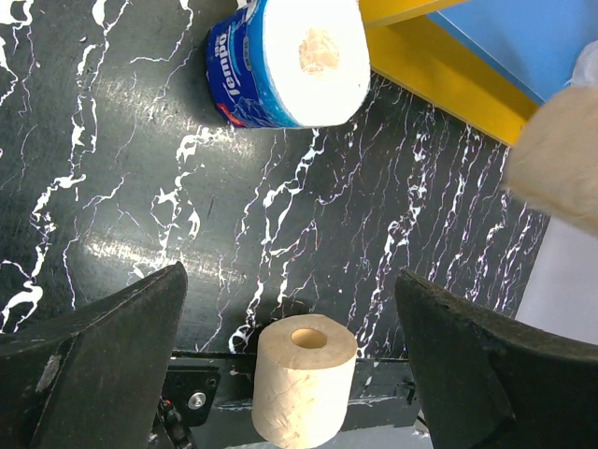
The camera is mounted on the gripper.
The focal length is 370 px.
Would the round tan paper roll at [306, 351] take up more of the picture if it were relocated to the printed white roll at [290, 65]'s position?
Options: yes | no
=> yes
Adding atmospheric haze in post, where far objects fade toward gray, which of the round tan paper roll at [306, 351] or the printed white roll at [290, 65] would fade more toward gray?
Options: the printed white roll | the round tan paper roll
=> the round tan paper roll
